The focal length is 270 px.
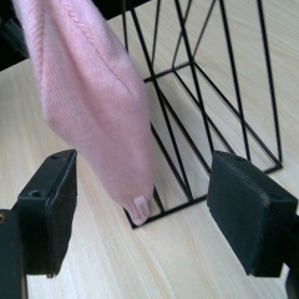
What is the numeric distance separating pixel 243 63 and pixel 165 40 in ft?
0.41

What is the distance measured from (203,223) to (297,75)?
0.723 feet

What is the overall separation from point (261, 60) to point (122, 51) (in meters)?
0.26

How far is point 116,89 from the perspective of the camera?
17.2 centimetres

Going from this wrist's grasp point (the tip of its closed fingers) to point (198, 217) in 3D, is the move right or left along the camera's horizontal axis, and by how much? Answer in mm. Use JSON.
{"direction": "right", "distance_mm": 51}

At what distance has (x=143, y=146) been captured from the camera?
0.670ft

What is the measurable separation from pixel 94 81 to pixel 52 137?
210 millimetres

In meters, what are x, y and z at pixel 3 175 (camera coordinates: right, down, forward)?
(-0.189, 0.033, 0.330)

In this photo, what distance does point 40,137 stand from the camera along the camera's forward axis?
0.36 m

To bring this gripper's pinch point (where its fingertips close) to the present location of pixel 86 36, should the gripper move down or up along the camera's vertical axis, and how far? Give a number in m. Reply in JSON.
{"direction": "up", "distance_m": 0.076}

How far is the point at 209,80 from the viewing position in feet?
1.19

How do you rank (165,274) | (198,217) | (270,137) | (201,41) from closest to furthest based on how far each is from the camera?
(165,274) < (198,217) < (270,137) < (201,41)

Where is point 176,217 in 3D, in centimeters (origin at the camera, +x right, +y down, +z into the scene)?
(2.5, 6.7, 27.2)

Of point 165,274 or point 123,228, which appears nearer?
point 165,274

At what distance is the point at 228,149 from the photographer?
0.30 metres

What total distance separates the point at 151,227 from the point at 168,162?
0.07 metres

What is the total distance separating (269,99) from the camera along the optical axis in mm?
335

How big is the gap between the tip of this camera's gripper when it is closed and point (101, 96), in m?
0.08

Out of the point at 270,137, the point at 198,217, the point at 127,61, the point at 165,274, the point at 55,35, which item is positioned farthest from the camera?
the point at 270,137

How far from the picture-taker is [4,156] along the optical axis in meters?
0.35

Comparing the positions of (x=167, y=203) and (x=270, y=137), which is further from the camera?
(x=270, y=137)

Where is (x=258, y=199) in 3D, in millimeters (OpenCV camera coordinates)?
(29, 13, 76)

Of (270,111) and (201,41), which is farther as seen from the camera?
(201,41)

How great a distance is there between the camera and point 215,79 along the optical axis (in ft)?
1.20

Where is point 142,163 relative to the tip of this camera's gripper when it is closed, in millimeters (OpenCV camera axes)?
(-1, 5, 101)

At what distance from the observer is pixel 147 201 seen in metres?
0.25

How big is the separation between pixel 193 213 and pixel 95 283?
11.4 centimetres
